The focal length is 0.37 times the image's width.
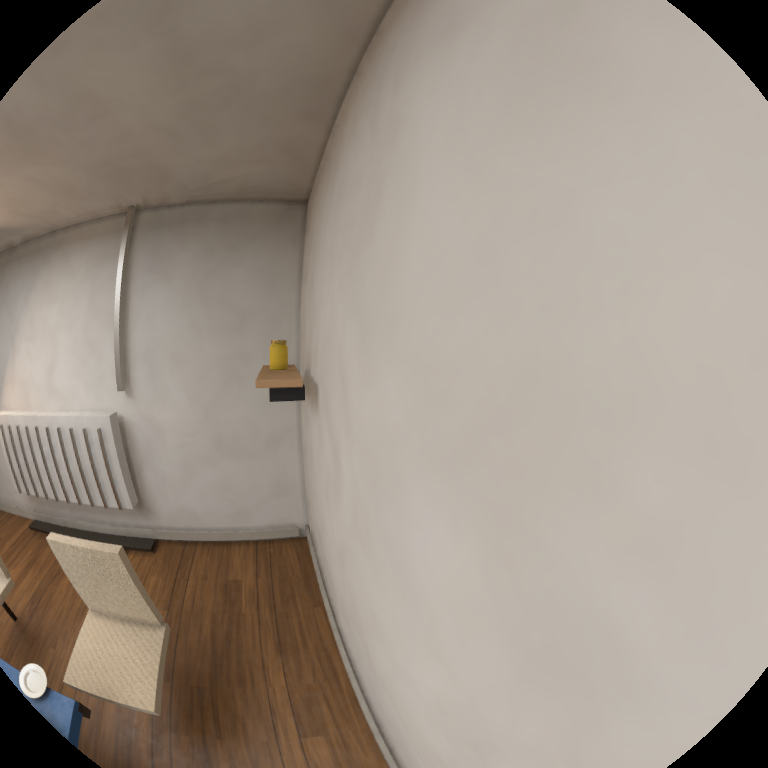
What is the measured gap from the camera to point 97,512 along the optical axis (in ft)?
4.743

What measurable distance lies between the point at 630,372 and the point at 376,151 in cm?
55.2

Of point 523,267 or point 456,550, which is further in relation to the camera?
point 456,550

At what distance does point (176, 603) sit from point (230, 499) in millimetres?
963

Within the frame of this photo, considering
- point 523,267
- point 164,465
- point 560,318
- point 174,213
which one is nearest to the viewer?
point 560,318

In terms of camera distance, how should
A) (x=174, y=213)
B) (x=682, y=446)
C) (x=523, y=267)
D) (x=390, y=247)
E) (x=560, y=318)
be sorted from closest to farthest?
1. (x=682, y=446)
2. (x=560, y=318)
3. (x=523, y=267)
4. (x=390, y=247)
5. (x=174, y=213)

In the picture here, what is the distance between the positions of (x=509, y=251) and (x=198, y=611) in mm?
2272

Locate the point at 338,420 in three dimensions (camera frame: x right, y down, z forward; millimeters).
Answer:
(-118, 95, 736)

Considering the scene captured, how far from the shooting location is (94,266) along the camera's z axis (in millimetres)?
1229

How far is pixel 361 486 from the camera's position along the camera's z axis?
1.817 feet

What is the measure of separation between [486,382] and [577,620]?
0.188 metres

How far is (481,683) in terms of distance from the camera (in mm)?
172

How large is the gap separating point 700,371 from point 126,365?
2.446 m

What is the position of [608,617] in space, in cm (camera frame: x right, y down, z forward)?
(12.9, 13.4, 8.9)

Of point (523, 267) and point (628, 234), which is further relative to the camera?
point (523, 267)

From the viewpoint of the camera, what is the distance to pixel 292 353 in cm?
193.8

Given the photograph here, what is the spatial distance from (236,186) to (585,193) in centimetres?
204.0

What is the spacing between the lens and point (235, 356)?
179.5 cm

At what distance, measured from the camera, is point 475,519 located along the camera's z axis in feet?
0.721

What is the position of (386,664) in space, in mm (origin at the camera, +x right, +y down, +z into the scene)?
(6, 676, 457)

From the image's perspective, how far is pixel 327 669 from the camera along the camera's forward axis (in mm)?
982

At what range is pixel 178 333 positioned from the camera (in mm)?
1613
